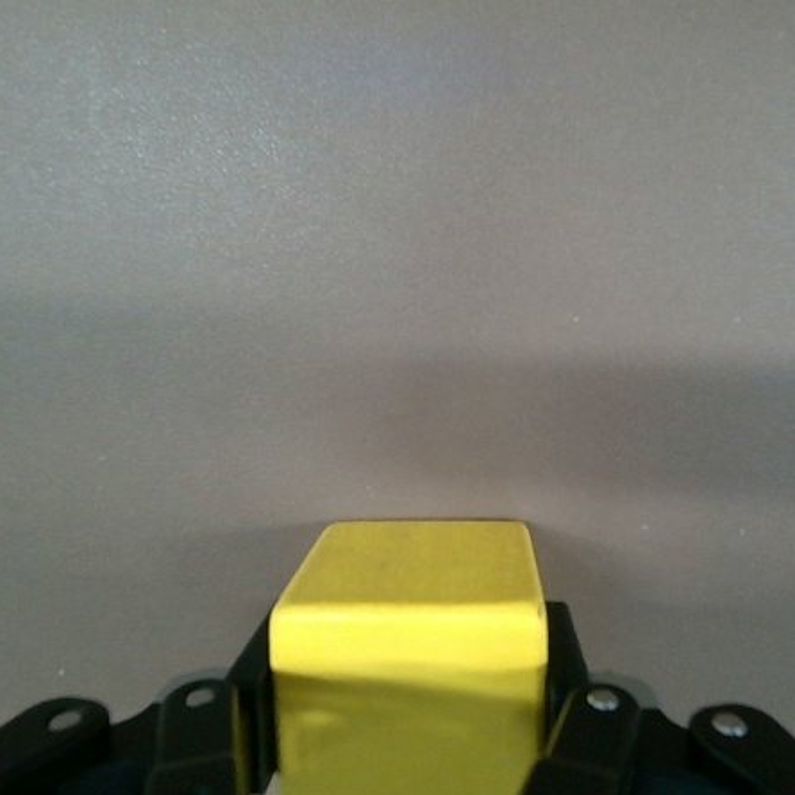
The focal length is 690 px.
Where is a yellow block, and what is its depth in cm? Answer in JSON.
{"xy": [410, 615], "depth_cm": 12.2}
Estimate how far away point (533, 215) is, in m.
0.157
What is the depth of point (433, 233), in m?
0.157
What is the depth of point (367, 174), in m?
0.156
